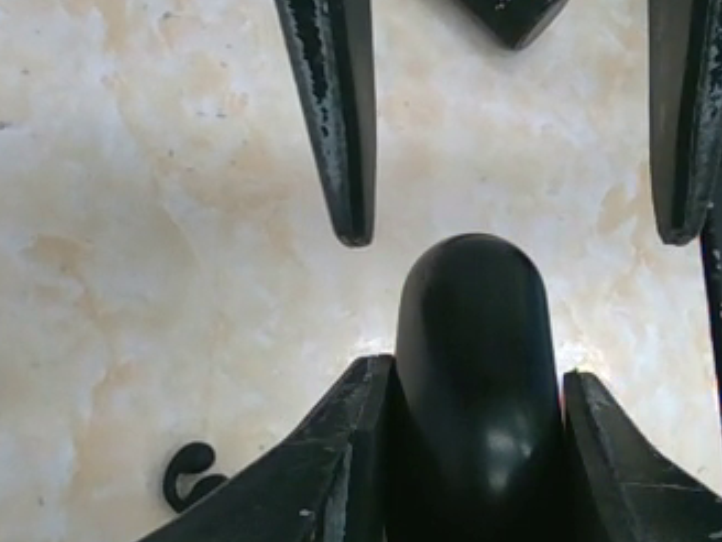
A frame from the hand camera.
Compare the depth of the spot at (227, 120) and the spot at (421, 349); which is closer to the camera? Tell me briefly.
The spot at (421, 349), it seems.
How much distance separates the camera from the spot at (593, 80)? Tell me briefly.
Close to 45.4 cm.
distance camera the spot at (709, 294)
Tell me briefly.
Depth: 42.8 cm.
Let me know the depth of the spot at (553, 131). Tell me briefly.
43.8 cm or so.
Let me know the depth of the spot at (1, 40). Tell me briefly.
40.2 cm from the camera.
How far off is the spot at (569, 102) from whoever took this picture? Tell me briefly.
The spot at (569, 102) sits about 44.7 cm away.
